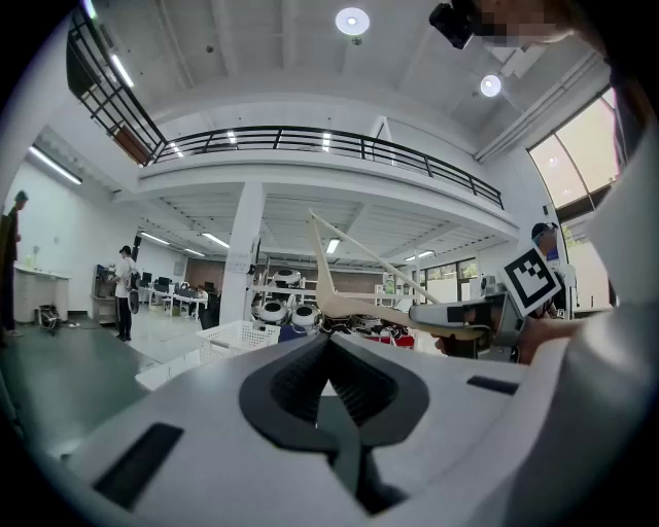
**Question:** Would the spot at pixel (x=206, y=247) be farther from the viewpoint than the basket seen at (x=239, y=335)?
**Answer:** Yep.

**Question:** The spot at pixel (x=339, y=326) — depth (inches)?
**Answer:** 62.5 in from the camera.

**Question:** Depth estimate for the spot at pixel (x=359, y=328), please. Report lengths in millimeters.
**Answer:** It's roughly 1616 mm from the lens.

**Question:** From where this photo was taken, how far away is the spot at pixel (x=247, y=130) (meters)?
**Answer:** Its depth is about 1.924 m.

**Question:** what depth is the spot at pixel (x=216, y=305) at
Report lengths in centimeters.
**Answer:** Roughly 242.3 cm.

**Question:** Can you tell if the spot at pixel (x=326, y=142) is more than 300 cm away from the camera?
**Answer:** Nope.

